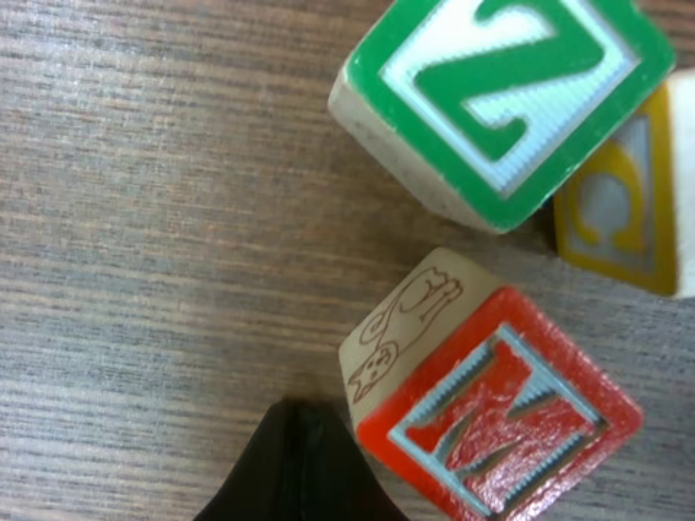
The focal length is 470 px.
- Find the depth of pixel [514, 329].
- 0.068 metres.
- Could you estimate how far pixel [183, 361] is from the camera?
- 0.092 metres.
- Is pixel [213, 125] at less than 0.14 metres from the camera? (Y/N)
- Y.
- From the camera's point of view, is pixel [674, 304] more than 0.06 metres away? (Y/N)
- Y.
